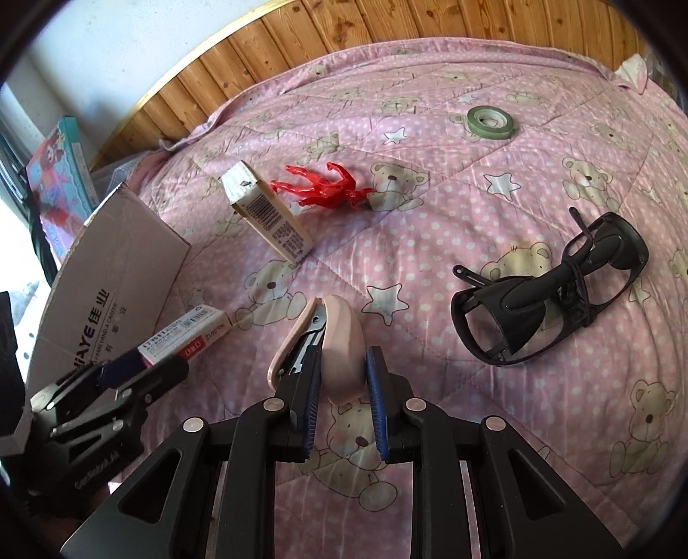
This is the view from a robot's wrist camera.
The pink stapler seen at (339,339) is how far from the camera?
11.7 centimeters.
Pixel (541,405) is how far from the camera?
9.3 centimeters.
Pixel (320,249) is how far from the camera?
19.6 centimeters.
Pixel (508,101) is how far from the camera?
21.3 centimeters.
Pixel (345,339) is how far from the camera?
11.7 centimeters.
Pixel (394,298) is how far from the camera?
15.5 centimeters.
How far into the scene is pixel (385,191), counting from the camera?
19.9 centimeters.
